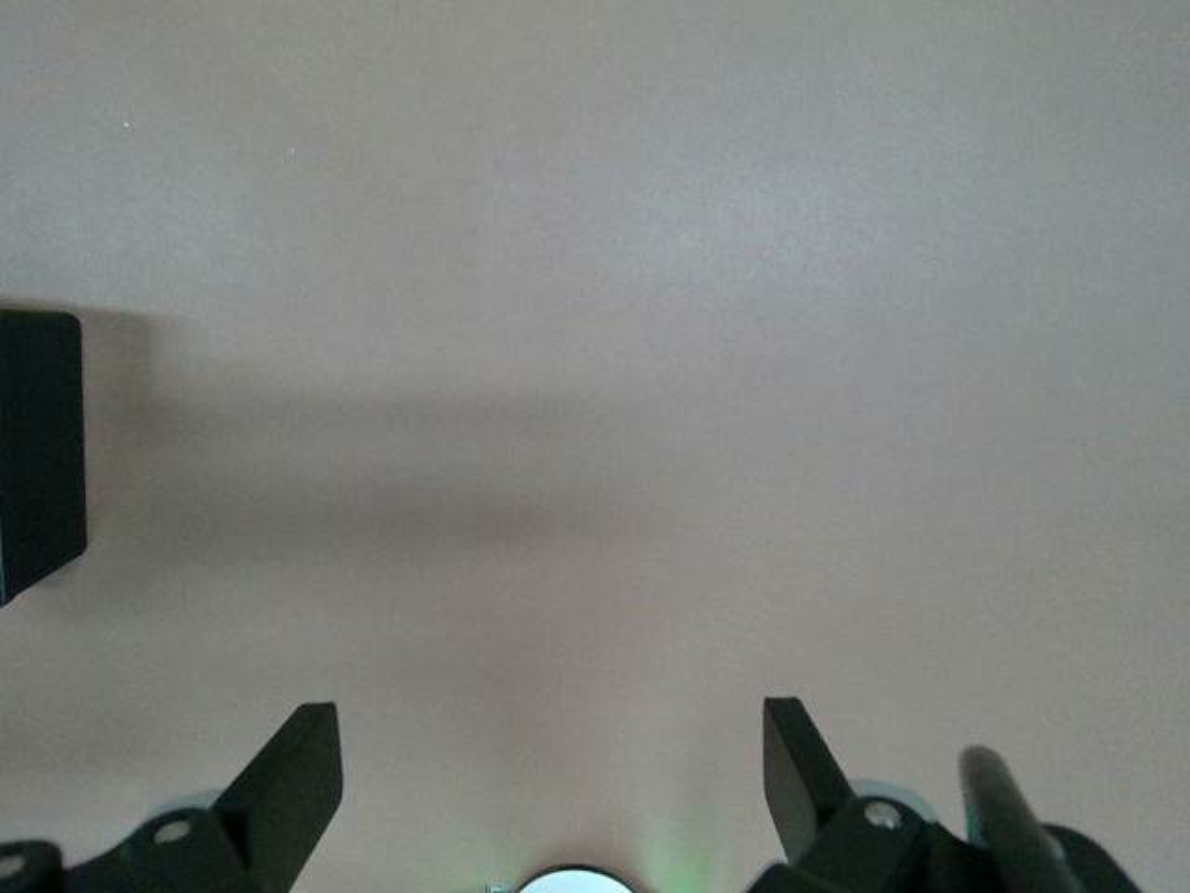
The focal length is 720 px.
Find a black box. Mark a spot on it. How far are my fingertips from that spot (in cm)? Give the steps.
Where the fingertips would meet: pixel (552, 711), depth ≈ 16.4 cm
Black box: pixel (43, 475), depth ≈ 58.3 cm
Forward = object depth − fingertip depth = 58.3 − 16.4 = 41.9 cm
Right of the fingertips ≈ -44.4 cm
Down from the fingertips ≈ -3.9 cm
Straight-line distance = √(forward² + right² + down²) = √(41.9² + (-44.4)² + (-3.9)²) = 61.2 cm
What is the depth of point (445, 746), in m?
0.694
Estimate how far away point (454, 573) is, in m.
0.656
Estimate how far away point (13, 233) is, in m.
0.608
